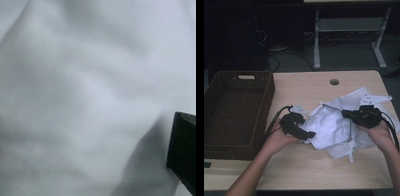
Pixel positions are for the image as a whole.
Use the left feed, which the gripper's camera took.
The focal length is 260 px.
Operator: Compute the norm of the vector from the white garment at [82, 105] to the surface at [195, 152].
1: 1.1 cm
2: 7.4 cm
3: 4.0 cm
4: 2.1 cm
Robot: 3
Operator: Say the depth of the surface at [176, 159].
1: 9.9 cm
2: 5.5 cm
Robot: 1
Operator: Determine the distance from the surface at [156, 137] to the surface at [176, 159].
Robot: 1.1 cm
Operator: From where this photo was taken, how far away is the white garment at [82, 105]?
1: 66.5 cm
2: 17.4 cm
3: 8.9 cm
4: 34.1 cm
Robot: 3
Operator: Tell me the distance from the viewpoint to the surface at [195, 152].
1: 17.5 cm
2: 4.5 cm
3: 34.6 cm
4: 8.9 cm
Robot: 4
